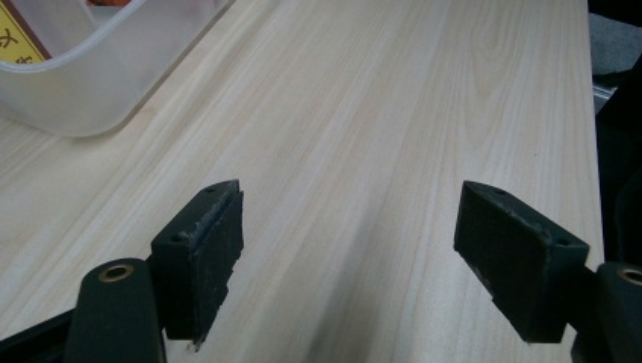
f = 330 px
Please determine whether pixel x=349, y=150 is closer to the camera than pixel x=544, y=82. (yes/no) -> yes
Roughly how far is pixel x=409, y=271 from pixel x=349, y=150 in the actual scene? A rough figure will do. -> 3 inches
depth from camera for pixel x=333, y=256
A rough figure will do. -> 6 inches
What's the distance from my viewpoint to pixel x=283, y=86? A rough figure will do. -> 8 inches
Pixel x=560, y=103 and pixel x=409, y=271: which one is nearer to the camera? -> pixel x=409, y=271
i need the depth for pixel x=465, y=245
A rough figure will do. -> 4 inches
